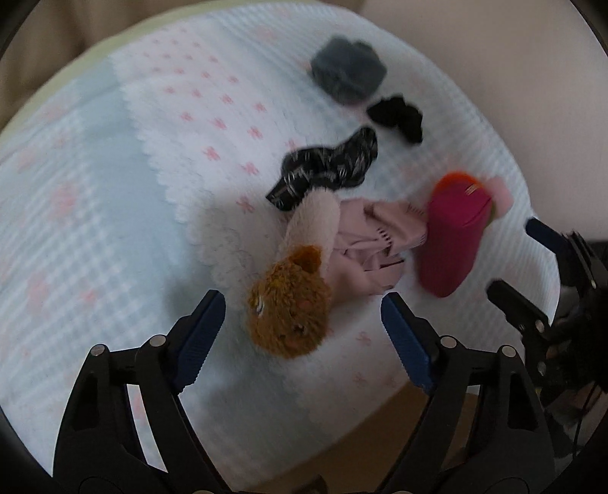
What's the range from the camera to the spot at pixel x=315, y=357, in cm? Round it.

Around 15 cm.

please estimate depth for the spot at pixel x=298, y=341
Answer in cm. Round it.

Around 13 cm.

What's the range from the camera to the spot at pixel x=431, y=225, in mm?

Around 162 mm.

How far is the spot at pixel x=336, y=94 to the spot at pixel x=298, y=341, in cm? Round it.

Around 24 cm.

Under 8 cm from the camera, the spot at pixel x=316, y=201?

No.

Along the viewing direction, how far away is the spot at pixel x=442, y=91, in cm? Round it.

Around 31 cm.

